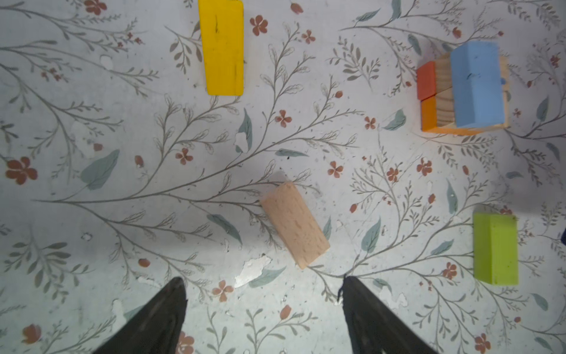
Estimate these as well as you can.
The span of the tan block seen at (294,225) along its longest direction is 61 mm.
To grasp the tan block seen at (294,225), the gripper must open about 30 mm.
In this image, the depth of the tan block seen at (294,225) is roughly 154 mm.
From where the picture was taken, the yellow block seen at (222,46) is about 143 mm away.
